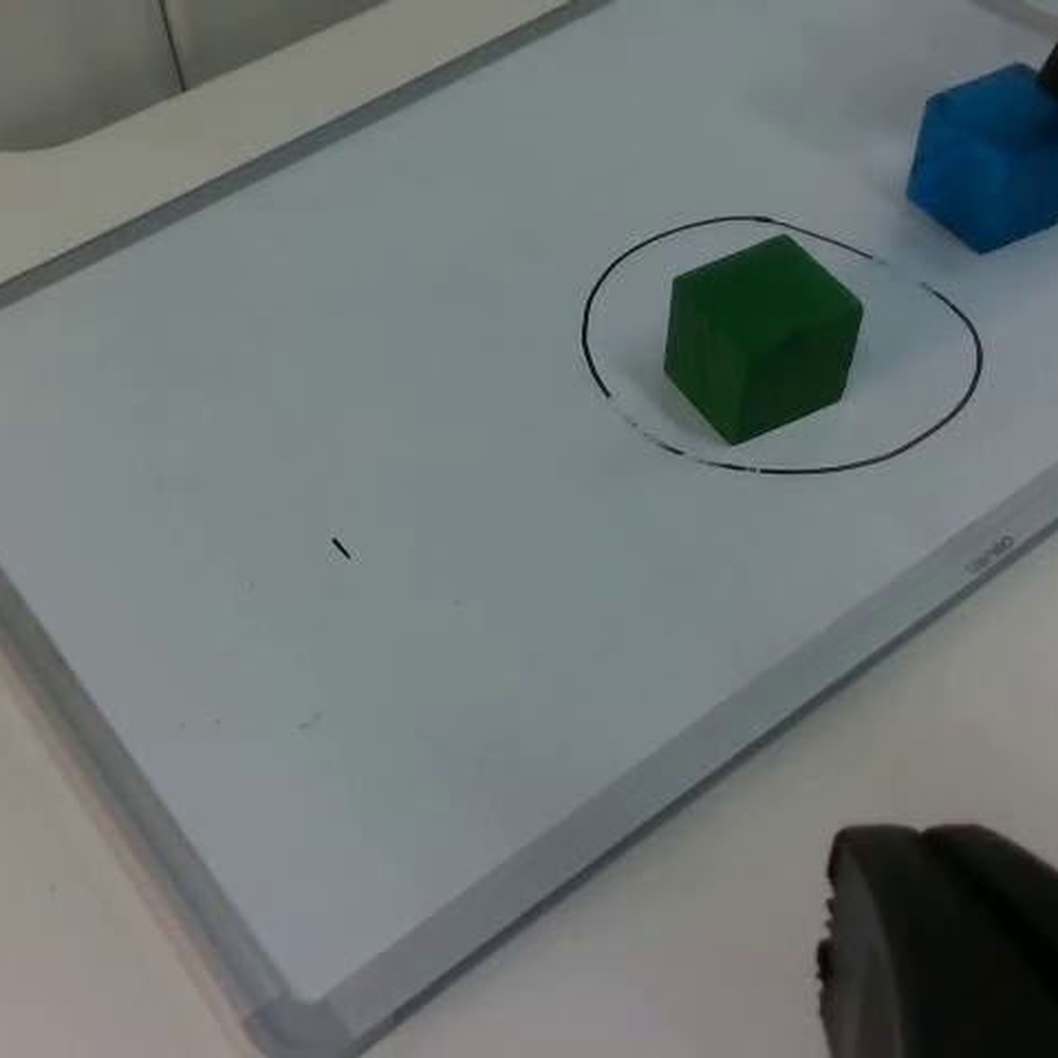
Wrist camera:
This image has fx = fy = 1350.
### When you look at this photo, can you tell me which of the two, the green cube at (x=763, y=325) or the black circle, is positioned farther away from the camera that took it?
The black circle, I'd say.

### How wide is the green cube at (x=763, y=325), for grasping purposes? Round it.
Just about 7 centimeters.

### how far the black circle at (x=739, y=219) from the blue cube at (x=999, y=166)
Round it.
Somewhere around 10 centimeters.

